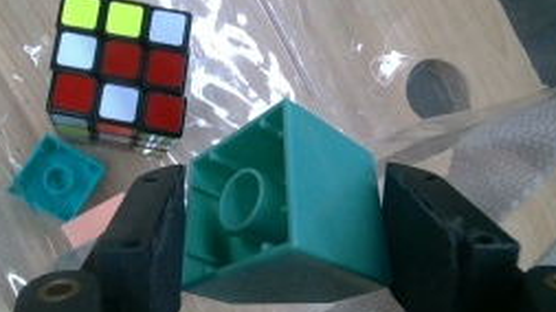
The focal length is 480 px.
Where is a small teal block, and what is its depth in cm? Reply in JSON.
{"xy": [56, 176], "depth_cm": 23.6}
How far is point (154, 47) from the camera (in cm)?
20.5
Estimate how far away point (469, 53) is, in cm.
32.6
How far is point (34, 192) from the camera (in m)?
0.23
